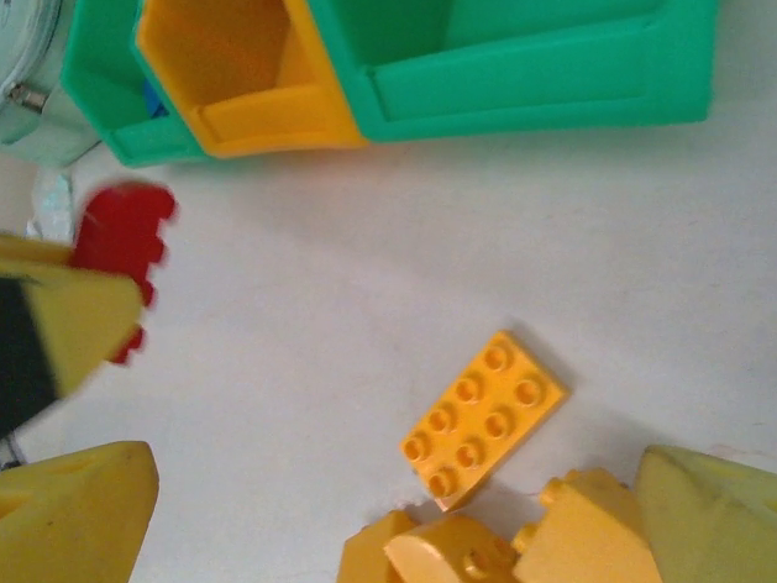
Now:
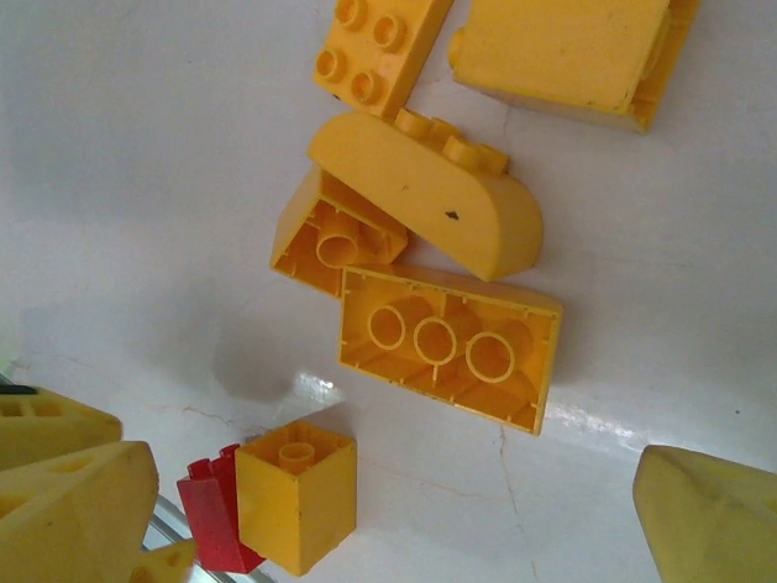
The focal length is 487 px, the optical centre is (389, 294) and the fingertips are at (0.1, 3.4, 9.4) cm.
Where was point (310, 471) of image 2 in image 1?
out of view
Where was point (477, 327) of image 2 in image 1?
out of view
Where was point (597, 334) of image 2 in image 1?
out of view
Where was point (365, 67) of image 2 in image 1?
[443, 468]
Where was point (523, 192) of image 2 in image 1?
out of view
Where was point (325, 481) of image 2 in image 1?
out of view
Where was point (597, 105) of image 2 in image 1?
out of view
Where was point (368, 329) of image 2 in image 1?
out of view
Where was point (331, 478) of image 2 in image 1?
out of view
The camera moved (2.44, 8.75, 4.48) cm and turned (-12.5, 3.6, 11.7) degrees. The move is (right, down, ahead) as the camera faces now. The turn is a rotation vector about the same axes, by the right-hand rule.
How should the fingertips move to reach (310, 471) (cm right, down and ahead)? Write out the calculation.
In image 1: out of view, so can't triangulate
Depth ≈ 16.3 cm
Right of the camera = (x − centre x) × depth ÷ focal length = (310 − 389) × 16.3 ÷ 487 = -2.6 cm
Down from the camera = (y − centre y) × depth ÷ focal length = (471 − 294) × 16.3 ÷ 487 = 5.9 cm
From the fingertips = (right, down, depth) − fingertips = (-2.6, 5.9, 16.3) − (0.1, 3.4, 9.4) = (-2.7, 2.5, 6.9) cm
Would closing now pinch that exact spot? no
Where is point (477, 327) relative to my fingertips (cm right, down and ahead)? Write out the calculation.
In image 1: out of view, so can't triangulate
Depth ≈ 13.1 cm
Right of the camera = (x − centre x) × depth ÷ focal length = (477 − 389) × 13.1 ÷ 487 = 2.4 cm
Down from the camera = (y − centre y) × depth ÷ focal length = (327 − 294) × 13.1 ÷ 487 = 0.9 cm
From the fingertips = (right, down, depth) − fingertips = (2.4, 0.9, 13.1) − (0.1, 3.4, 9.4) = (2.3, -2.5, 3.7) cm
Would closing now pinch that exact spot? no
